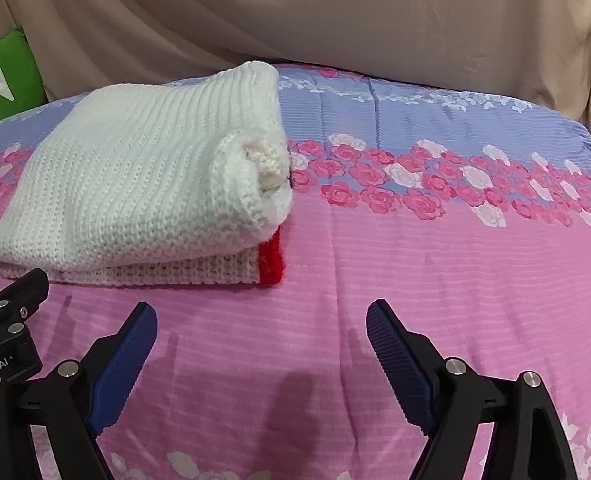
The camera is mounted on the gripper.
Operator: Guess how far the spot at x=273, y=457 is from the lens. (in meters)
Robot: 0.106
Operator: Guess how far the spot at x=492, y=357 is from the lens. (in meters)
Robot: 0.139
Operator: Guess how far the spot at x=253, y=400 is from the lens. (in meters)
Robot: 0.125
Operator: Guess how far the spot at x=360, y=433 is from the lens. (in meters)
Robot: 0.115
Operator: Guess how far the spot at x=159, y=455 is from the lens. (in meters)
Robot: 0.100
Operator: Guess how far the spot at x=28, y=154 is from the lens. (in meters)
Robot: 0.278
